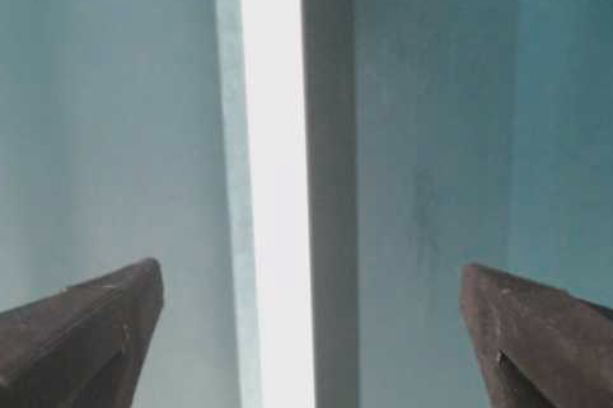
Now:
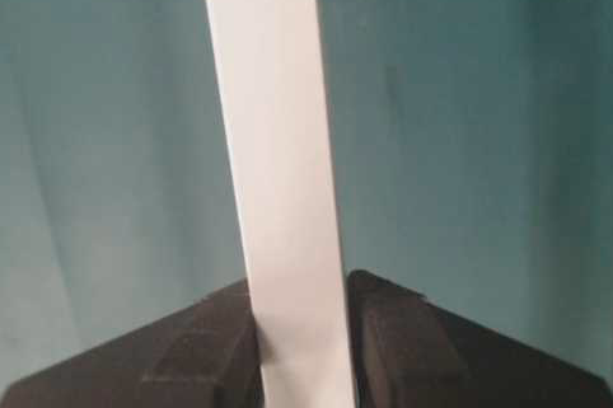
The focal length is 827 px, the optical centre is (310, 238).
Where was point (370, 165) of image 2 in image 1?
[380, 304]
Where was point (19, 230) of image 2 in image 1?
out of view
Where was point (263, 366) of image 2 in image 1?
moved
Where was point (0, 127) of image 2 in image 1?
out of view
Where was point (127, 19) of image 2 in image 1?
out of view
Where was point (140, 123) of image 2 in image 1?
out of view
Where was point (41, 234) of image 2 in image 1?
out of view
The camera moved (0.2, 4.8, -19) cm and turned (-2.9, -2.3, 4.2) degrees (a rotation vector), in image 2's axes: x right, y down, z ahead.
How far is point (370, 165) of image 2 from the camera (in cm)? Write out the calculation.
In image 1: (380, 304)
Lens distortion: small
Corrected for the turn = (380, 304) rotated by (2.9, 2.3, -4.2) degrees = (416, 256)
Parallax in y = 256 − 165 = 91 px
Pixels from centre = 256 − 238 = 18 px
Depth = (focal length × move down − pixels from centre × move ahead) / parallax = (827 × 4.8 − 18 × (-19)) / 91 = (3969.6 − (-342)) / 91 = 4311.6 / 91 = 47.4 cm
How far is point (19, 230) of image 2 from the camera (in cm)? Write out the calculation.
In image 1: out of view, so can't triangulate
Depth by eye ≈ 49.7 cm
